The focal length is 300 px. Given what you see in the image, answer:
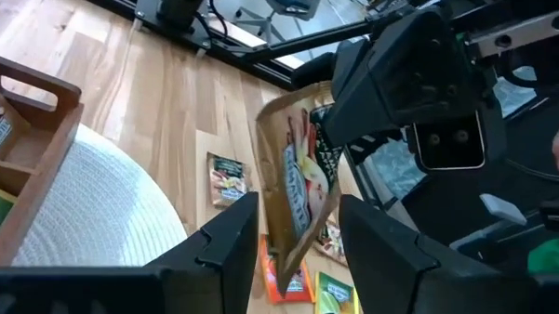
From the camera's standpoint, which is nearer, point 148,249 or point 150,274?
point 150,274

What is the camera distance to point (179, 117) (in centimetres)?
40.3

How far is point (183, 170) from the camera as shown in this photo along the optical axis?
0.351 metres

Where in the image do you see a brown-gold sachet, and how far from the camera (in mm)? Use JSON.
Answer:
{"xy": [299, 174], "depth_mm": 139}

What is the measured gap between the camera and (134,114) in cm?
36.1

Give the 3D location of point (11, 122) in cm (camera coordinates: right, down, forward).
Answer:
(-22.4, -2.9, 24.8)

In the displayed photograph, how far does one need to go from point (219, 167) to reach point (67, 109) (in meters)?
0.174

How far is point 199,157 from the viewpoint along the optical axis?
14.93 inches

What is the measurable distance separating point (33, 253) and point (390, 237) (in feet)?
0.852

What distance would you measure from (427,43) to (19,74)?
0.292 meters

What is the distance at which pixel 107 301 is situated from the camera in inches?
1.38

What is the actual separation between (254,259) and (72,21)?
1.511 ft

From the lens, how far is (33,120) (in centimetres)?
26.4

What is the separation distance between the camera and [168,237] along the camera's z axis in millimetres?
287

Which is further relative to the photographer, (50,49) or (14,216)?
(50,49)

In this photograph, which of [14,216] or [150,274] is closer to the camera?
[150,274]

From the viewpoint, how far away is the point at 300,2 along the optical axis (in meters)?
2.714

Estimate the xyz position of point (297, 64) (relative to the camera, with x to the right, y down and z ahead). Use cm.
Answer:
(4.3, -22.5, 73.1)
